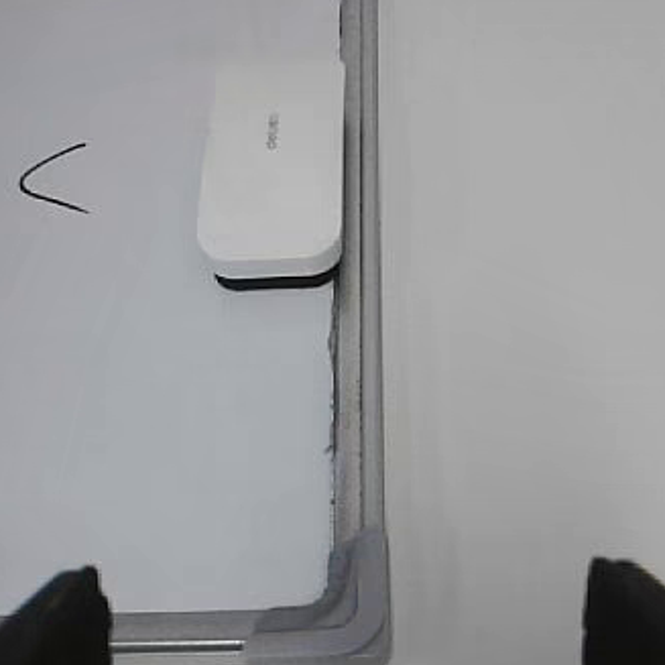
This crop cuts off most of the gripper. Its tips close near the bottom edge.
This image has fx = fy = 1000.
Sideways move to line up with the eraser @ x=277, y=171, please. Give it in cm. Left: 2.0 centimetres.
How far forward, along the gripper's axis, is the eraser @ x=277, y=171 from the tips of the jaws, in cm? 32.8 centimetres.
